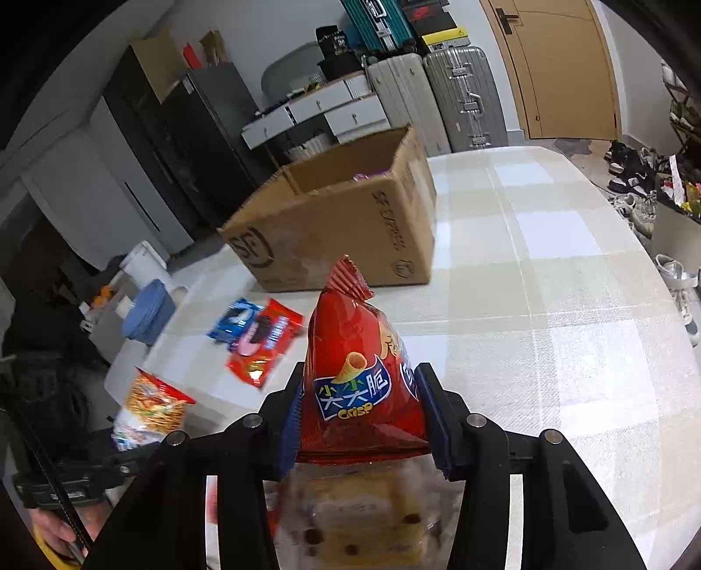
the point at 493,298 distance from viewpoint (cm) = 21
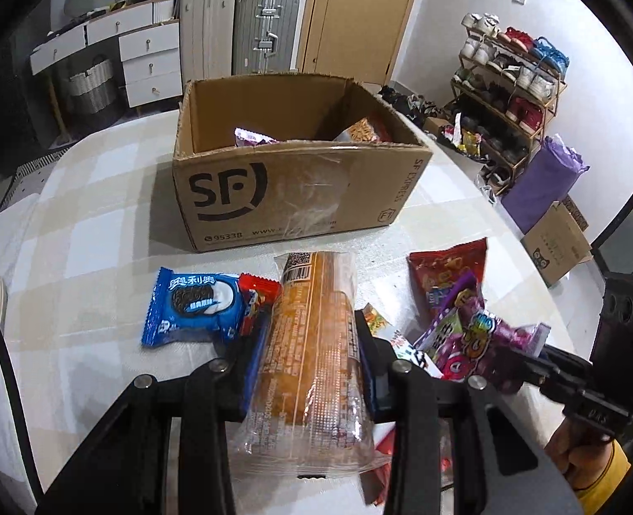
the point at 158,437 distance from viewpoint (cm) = 5
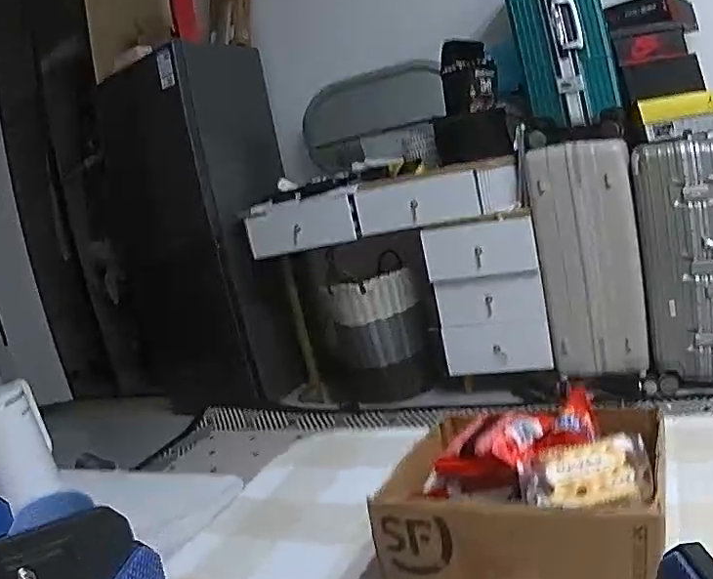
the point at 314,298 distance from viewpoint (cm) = 248
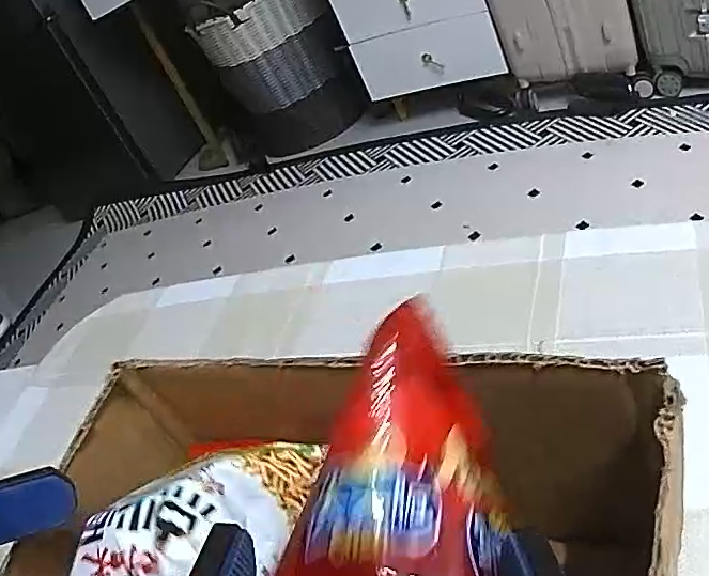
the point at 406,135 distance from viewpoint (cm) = 172
